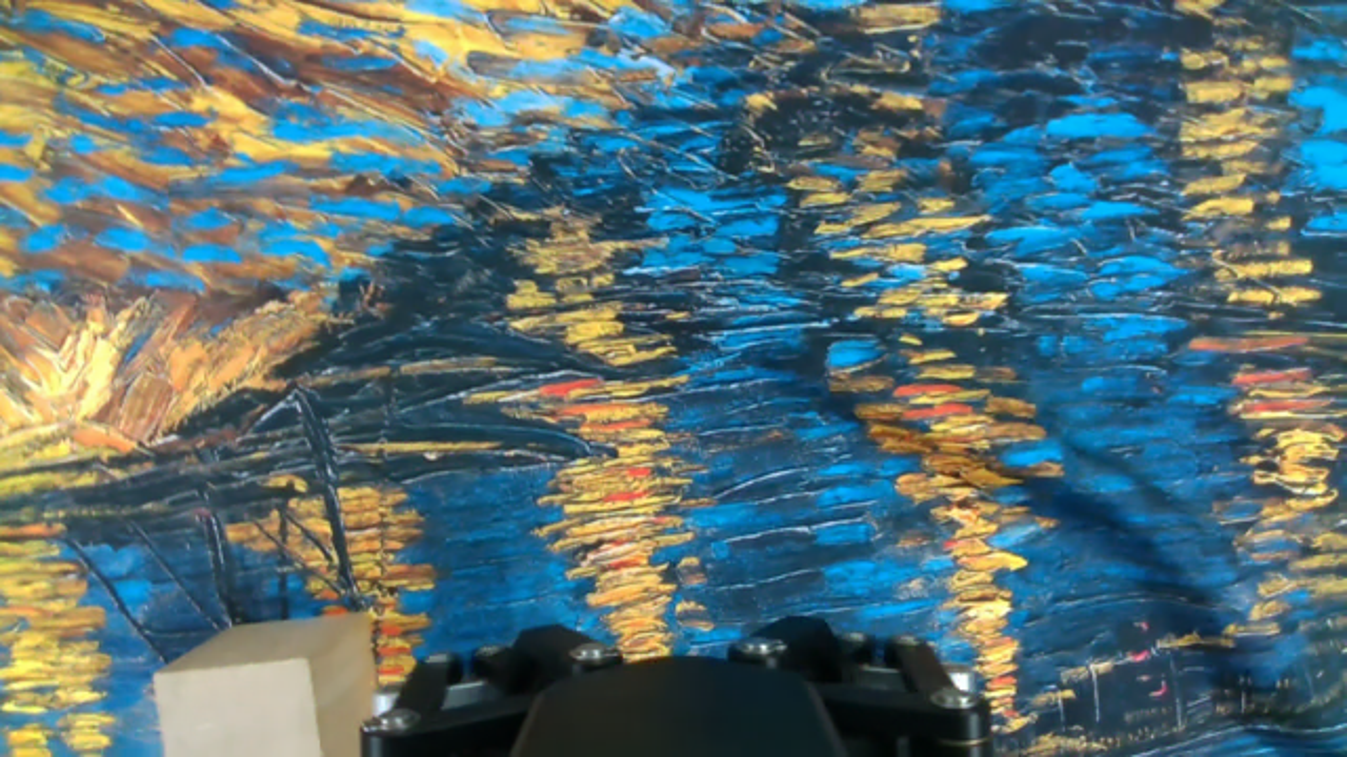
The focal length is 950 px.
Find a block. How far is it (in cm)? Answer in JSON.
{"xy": [264, 694], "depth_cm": 34.4}
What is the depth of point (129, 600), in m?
0.40
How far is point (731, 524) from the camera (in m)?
0.40
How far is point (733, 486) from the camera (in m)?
0.40
